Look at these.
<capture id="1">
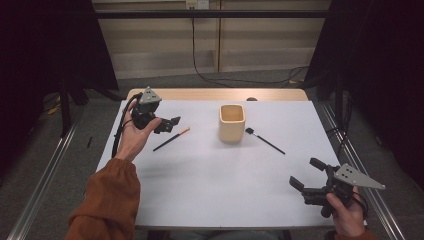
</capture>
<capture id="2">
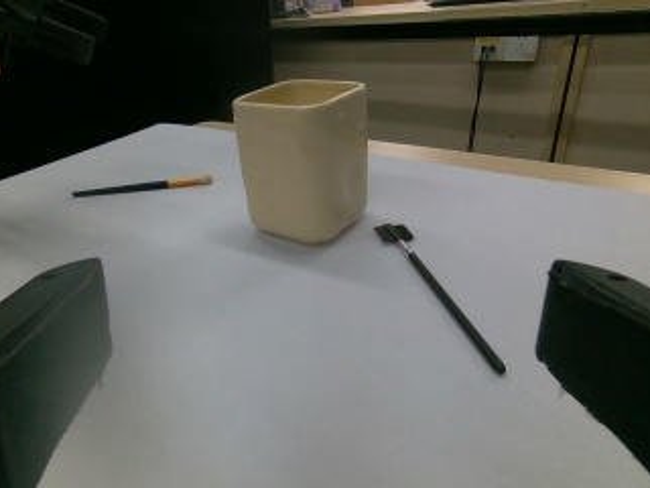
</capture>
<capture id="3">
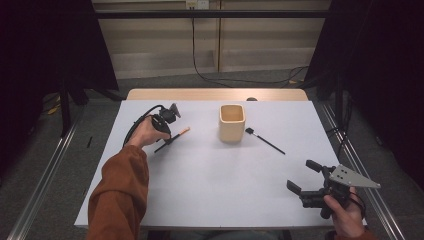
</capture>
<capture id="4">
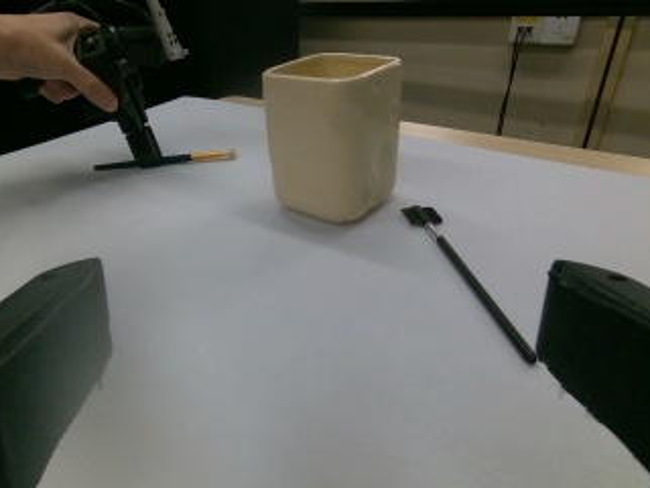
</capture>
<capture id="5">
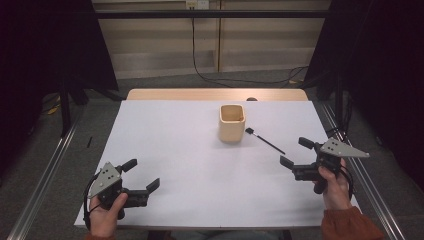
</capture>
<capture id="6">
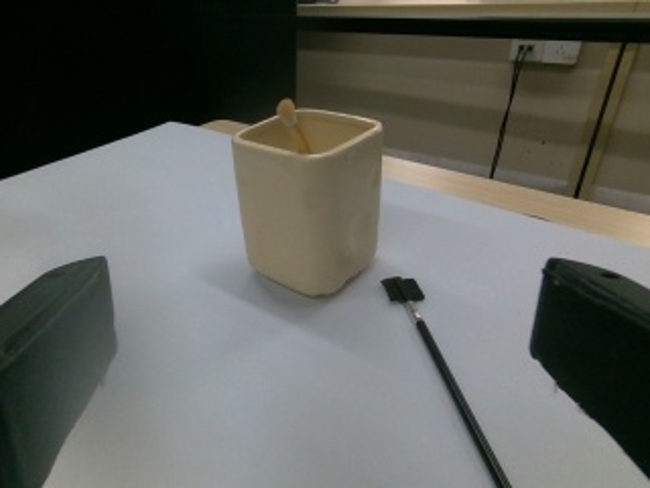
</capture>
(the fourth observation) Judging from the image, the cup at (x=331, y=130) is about 139 millimetres long.
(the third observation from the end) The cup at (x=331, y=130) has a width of 96 millimetres.
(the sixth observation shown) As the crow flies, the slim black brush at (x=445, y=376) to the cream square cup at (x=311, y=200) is 128 millimetres.
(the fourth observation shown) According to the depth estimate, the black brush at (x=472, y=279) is 269 millimetres from the camera.
